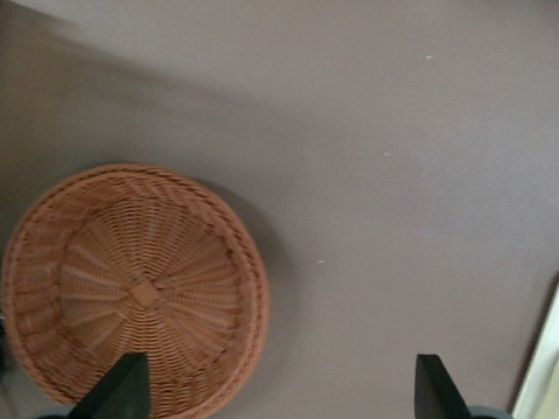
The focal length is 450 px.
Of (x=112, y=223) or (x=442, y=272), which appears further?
(x=112, y=223)

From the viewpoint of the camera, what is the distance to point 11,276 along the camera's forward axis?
51.1cm

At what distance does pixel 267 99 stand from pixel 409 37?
0.552 ft

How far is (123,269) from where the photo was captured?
532mm

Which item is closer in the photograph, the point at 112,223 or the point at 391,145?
the point at 391,145

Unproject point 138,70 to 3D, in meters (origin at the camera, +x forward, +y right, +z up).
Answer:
(0.528, -0.158, 0.157)

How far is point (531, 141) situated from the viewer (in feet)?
1.552

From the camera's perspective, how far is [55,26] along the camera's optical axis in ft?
1.762

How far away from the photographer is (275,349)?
0.530 metres

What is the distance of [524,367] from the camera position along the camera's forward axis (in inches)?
19.41

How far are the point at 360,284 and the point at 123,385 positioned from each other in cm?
40.5

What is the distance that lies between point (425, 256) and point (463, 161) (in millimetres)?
114

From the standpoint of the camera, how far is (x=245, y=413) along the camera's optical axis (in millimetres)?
542

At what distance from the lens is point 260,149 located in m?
0.515

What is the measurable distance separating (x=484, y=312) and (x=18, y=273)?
520 mm

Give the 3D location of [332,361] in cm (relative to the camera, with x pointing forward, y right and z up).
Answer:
(52.3, 6.2, -17.7)

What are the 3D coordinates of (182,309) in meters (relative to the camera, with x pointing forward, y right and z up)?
(0.525, -0.109, -0.114)

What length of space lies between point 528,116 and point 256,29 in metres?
0.313

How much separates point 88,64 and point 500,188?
0.485 meters

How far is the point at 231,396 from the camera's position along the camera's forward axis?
1.581 ft

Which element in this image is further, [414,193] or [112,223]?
[112,223]
